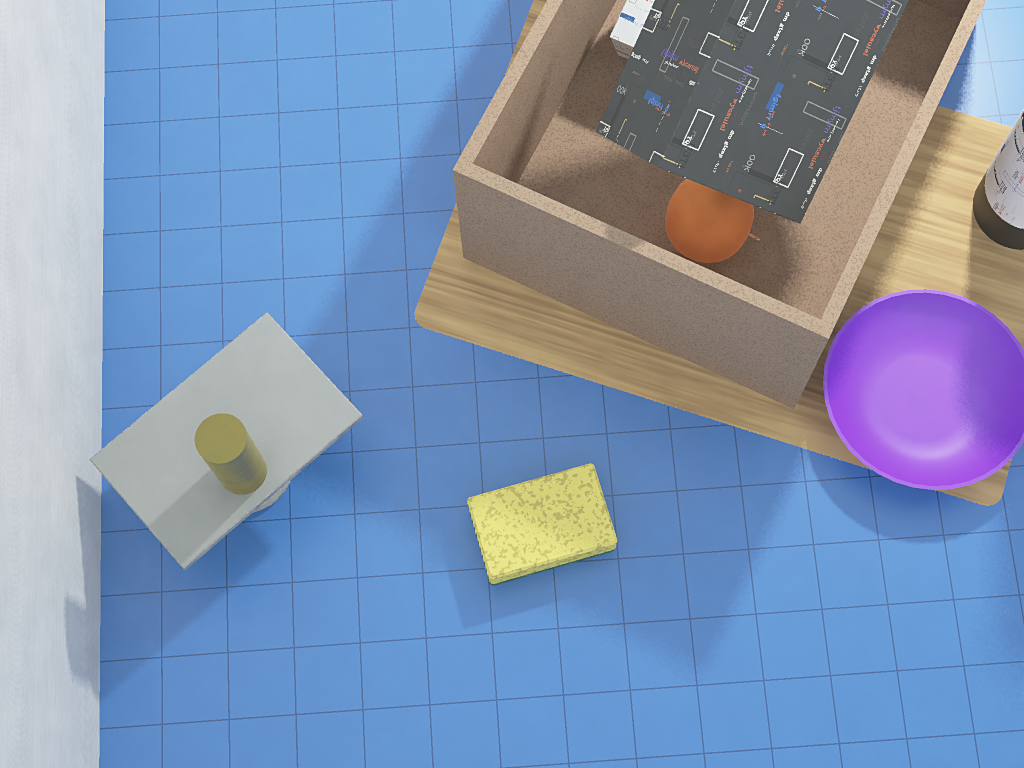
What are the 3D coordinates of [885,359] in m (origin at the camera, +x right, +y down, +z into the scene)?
(0.303, -0.020, 1.338)

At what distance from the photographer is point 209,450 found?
1148 millimetres

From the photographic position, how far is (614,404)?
1.335m

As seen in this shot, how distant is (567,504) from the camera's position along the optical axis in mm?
1279

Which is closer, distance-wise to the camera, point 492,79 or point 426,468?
point 426,468

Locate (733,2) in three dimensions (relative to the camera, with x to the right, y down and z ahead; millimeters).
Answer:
(153, -263, 1135)

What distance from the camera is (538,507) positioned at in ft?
4.196

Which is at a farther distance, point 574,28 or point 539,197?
point 574,28

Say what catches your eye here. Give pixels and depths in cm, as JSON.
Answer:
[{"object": "bowl", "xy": [927, 389], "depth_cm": 132.9}]

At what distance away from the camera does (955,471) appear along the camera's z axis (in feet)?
4.248

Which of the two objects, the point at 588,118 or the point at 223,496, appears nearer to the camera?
the point at 223,496

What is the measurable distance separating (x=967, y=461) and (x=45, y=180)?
74.1 cm

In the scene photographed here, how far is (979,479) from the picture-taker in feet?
4.189

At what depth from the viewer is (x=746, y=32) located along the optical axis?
1149 millimetres

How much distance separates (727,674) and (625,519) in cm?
14.4

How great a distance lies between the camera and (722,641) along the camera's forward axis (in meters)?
1.274

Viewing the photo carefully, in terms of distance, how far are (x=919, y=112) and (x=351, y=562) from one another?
0.554m

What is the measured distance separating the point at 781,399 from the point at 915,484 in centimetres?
12.5
